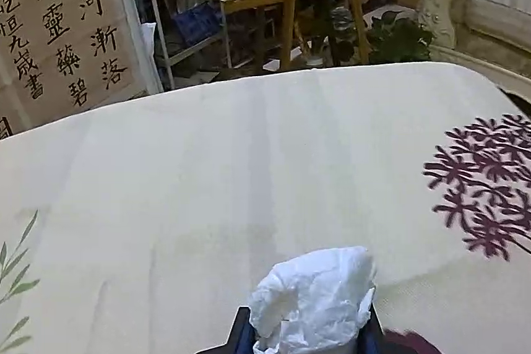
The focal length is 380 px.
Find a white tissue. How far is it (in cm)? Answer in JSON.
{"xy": [310, 306], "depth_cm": 9.9}
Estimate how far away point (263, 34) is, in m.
1.160
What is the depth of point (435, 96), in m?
0.240
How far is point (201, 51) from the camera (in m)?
1.195
